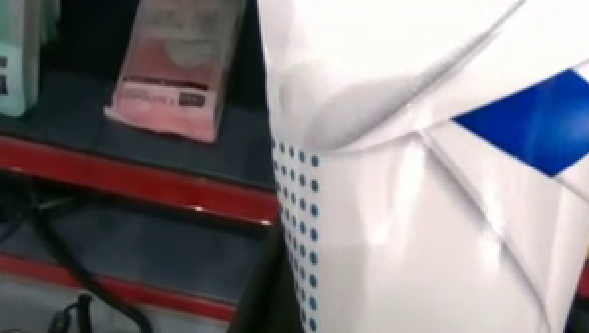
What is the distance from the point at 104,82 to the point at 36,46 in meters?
0.082

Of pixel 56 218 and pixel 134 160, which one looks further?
pixel 56 218

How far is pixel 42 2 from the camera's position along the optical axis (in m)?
0.806

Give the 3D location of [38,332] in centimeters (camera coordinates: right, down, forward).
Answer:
(-45.0, 29.4, 114.8)

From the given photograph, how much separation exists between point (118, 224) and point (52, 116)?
0.430m

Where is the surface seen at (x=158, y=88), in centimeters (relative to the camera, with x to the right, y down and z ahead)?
(-14.9, -8.3, 74.1)

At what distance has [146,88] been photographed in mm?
741

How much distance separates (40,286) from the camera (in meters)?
1.177

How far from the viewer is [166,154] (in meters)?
0.745

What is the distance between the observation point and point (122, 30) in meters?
0.819

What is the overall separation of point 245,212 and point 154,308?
0.514 metres

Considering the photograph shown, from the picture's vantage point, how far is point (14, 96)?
76.5 cm

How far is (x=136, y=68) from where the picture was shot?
2.476ft

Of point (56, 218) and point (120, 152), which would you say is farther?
point (56, 218)

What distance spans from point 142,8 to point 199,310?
55.6 centimetres

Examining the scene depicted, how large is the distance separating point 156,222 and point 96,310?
18.9 cm

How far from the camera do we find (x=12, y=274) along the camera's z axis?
3.847 feet

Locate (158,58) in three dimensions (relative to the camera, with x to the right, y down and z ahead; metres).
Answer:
(-0.152, -0.117, 0.755)

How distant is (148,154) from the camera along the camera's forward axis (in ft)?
2.448

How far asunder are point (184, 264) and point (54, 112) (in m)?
0.435
